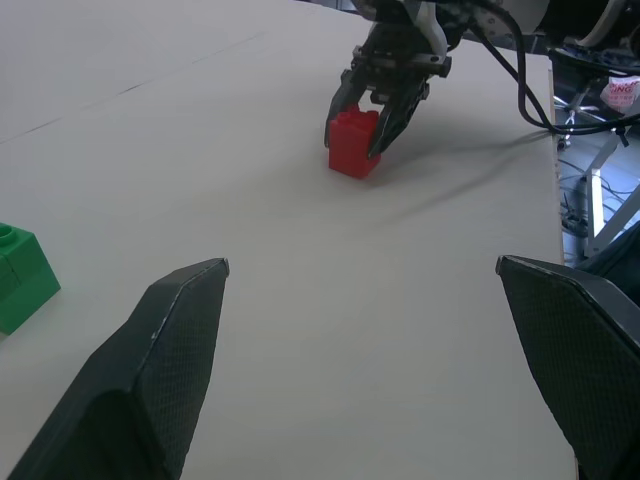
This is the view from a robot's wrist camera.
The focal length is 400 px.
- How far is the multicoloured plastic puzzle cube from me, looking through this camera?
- not in the image
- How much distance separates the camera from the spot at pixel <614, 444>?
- 6.3 centimeters
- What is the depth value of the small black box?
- not visible
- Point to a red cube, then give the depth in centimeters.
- <354, 142>, 27.4 centimeters
